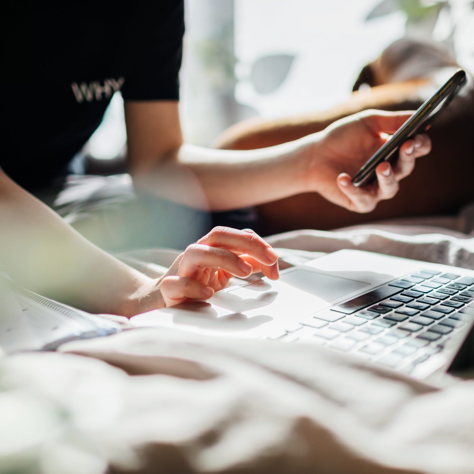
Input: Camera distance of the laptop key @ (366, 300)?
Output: 439 millimeters
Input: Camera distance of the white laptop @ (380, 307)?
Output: 423 millimeters
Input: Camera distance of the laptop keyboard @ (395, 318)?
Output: 403 millimeters
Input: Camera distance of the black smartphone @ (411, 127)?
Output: 554 millimeters
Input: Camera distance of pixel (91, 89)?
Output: 772 millimeters
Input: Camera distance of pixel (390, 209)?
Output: 819 millimeters
